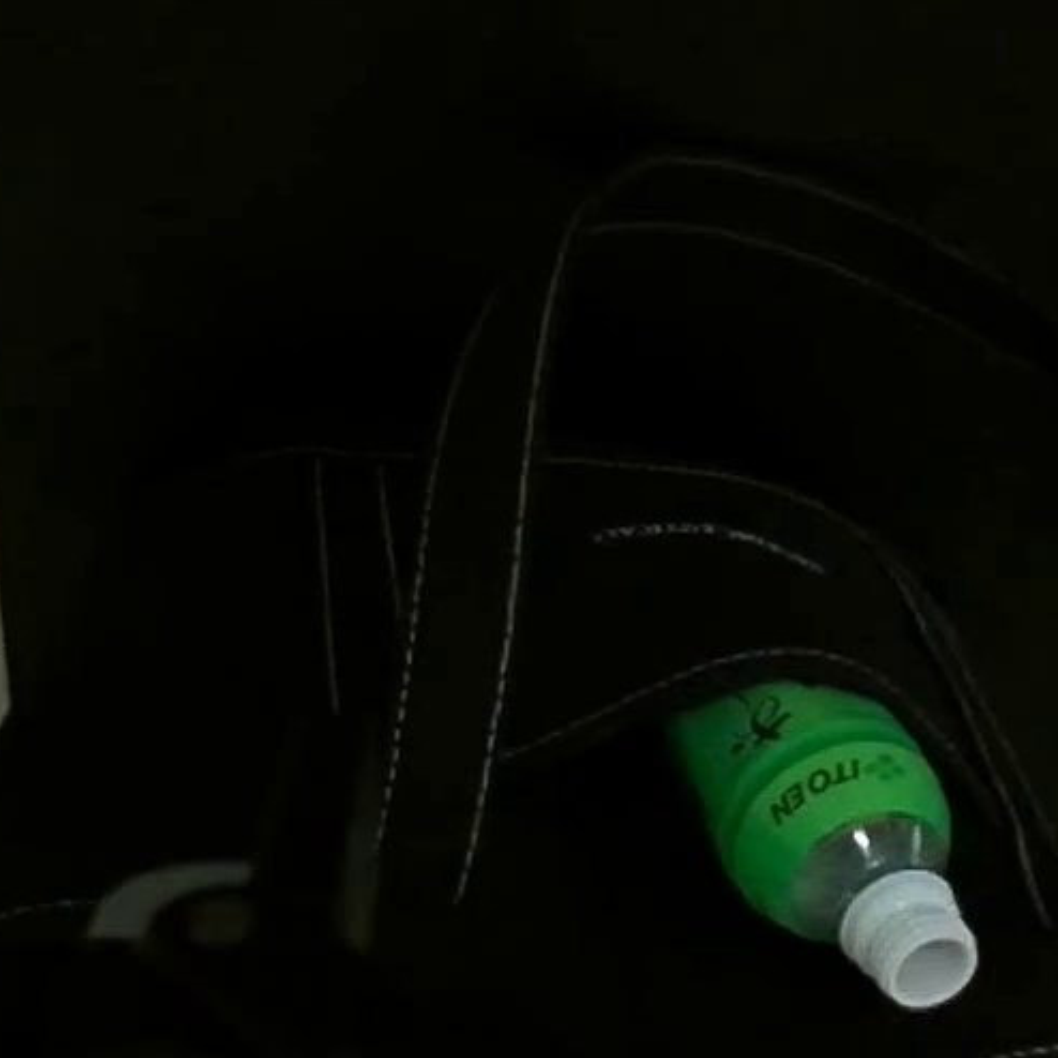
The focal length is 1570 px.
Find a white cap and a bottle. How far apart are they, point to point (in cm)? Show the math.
White cap: pixel (904, 930), depth: about 39.3 cm
Bottle: pixel (810, 774), depth: about 42.5 cm
Gap in the image plane: about 3.9 cm
Depth gap = 42.5 - 39.3 = 3.2 cm
Distance = sqrt(gap in the image plane^2 + depth gap^2) = sqrt(3.9^2 + 3.2^2) = 5.0 cm
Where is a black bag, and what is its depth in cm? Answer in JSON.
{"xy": [915, 502], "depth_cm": 66.8}
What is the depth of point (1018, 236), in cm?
62.6
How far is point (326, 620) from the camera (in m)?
0.512
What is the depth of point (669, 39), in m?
0.588
